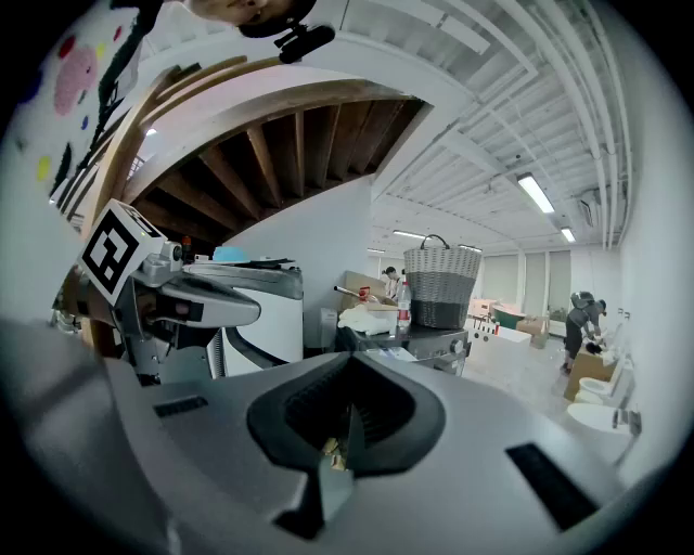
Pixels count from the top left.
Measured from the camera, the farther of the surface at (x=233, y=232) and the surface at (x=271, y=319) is the surface at (x=233, y=232).
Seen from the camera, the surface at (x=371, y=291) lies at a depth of 2.04 m.
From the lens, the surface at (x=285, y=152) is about 1.00 m away.
